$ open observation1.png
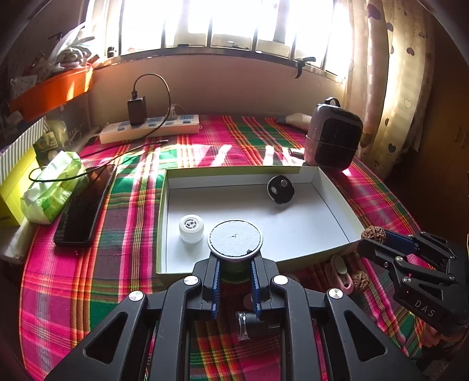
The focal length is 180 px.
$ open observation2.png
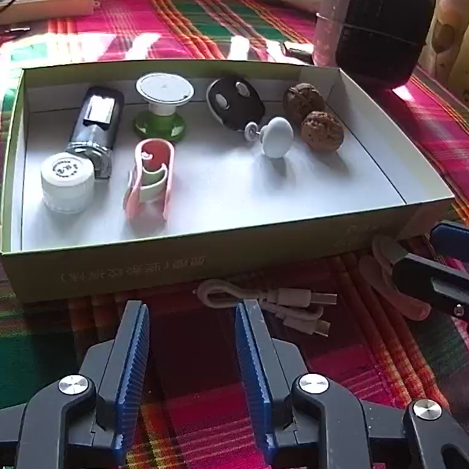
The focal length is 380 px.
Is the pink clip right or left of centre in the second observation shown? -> Left
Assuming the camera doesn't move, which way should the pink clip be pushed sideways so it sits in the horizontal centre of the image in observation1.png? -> Left
